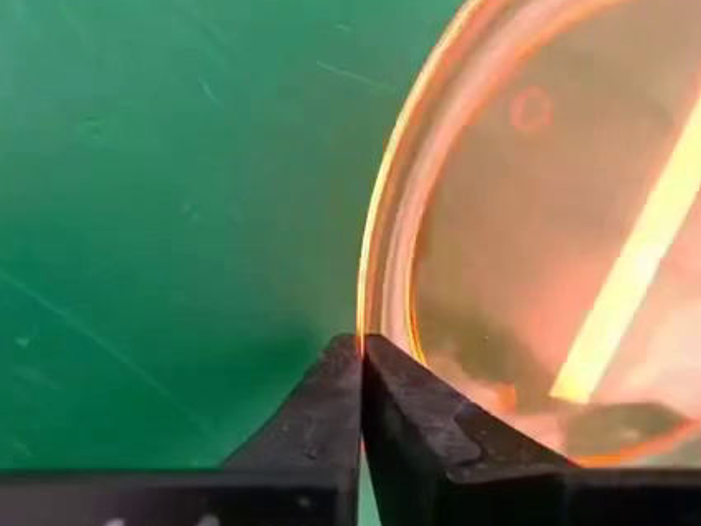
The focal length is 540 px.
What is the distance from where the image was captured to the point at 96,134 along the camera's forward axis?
8.7 centimetres

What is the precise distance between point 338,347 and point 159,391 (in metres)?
0.033

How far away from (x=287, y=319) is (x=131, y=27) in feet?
0.202

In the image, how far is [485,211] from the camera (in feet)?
0.424

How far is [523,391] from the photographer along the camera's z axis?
0.455 feet

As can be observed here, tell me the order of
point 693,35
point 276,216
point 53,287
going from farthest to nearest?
1. point 693,35
2. point 276,216
3. point 53,287

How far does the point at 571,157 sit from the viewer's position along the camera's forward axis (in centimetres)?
13.7

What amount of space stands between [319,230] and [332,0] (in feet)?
0.166

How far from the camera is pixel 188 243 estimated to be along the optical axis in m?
0.097

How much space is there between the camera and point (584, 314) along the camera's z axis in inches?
5.69

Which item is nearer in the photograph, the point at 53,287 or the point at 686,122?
the point at 53,287

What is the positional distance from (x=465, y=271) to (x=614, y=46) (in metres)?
0.069

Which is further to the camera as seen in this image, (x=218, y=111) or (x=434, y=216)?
(x=434, y=216)

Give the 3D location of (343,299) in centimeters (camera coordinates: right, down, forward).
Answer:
(-0.2, 0.8, 11.7)

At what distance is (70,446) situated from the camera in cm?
8.4

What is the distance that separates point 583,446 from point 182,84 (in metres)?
0.135

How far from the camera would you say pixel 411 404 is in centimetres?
7.3

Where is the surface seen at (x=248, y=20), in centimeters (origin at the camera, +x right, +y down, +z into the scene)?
(-2.0, -4.8, 10.5)

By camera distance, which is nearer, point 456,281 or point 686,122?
point 456,281

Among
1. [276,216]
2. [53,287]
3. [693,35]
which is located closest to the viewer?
[53,287]

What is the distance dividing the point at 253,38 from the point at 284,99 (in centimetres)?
1.3

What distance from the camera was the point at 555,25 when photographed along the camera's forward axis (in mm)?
132

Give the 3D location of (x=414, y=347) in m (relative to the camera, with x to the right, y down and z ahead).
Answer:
(0.015, 0.019, 0.124)
